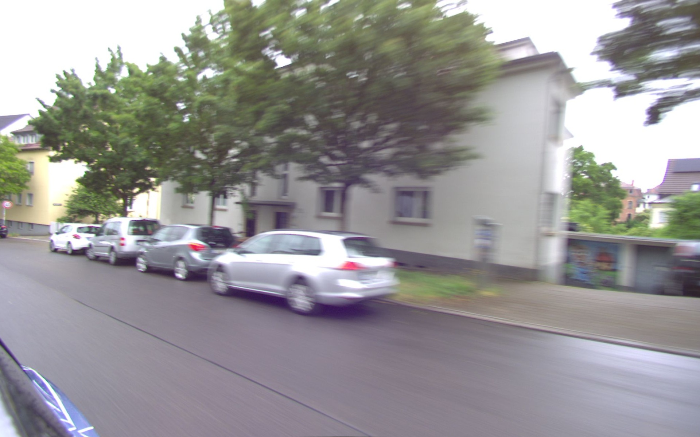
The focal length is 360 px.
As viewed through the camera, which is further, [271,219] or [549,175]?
[271,219]

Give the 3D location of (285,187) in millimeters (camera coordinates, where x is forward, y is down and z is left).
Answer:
(17416, -1400, 2835)

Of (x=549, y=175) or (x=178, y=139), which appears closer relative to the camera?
(x=549, y=175)

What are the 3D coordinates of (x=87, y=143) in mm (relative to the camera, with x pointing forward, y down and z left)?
(22284, -4402, 15730)

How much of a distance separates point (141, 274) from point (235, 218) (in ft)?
27.2

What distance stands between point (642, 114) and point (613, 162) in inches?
2055

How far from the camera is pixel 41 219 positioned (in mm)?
32354

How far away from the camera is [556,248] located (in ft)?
38.1

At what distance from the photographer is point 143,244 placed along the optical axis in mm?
11956

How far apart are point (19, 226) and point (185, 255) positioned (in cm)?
3604

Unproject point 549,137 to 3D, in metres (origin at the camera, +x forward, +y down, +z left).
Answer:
(10.01, -2.14, -5.65)

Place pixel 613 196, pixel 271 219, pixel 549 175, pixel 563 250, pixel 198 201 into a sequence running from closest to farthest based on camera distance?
1. pixel 549 175
2. pixel 563 250
3. pixel 271 219
4. pixel 198 201
5. pixel 613 196

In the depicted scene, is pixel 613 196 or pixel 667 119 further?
pixel 613 196

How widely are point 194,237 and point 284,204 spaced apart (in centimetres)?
701

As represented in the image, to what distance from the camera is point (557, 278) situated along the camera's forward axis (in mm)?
11881

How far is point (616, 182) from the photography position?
50.1 metres

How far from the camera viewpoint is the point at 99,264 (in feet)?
46.9

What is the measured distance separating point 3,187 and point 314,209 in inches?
1266

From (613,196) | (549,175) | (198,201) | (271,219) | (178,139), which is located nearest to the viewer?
(549,175)

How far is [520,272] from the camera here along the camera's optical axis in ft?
33.6

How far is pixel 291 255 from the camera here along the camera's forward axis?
21.8 ft

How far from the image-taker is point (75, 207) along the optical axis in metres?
31.2

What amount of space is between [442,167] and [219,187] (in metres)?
9.05
